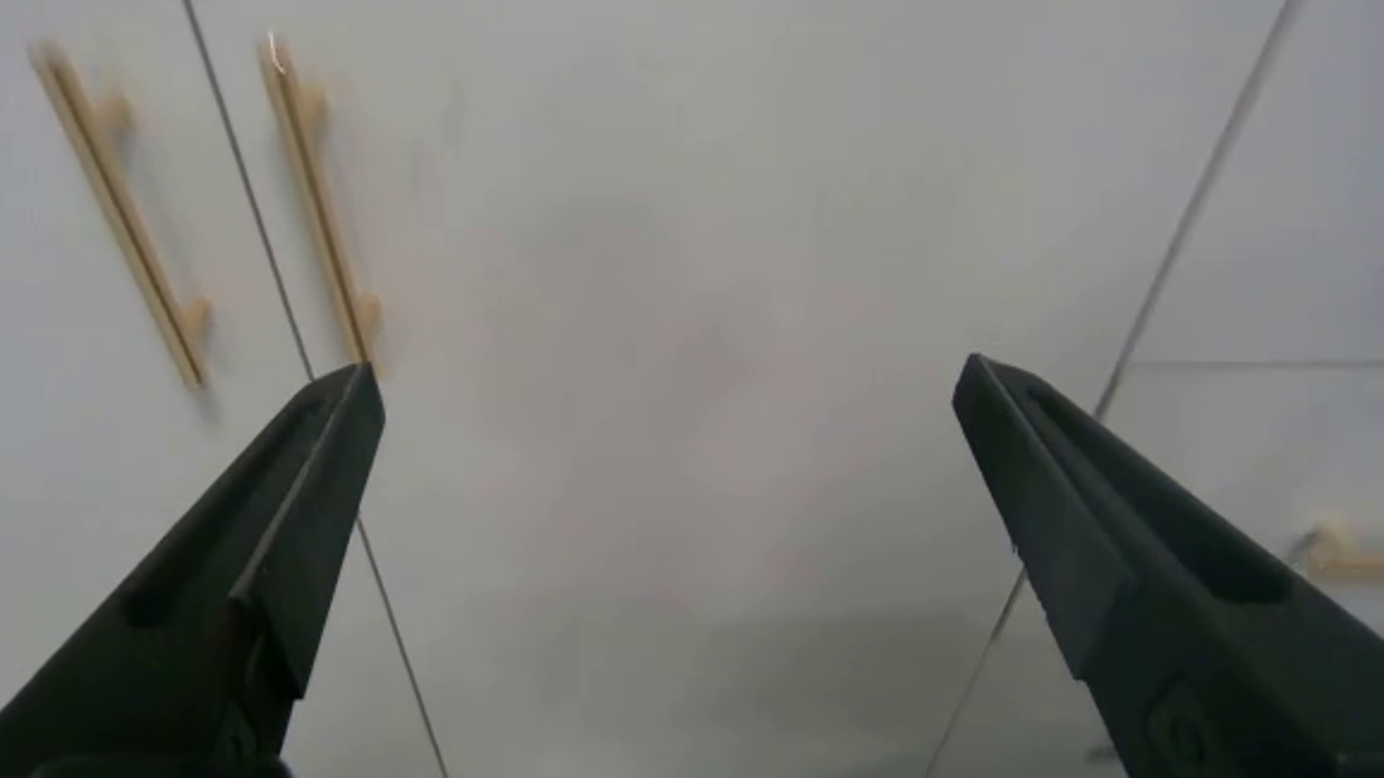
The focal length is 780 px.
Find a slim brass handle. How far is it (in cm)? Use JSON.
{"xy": [295, 96], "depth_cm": 27.0}
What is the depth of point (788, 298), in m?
0.332
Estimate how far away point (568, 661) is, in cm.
52.8
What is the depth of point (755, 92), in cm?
27.4
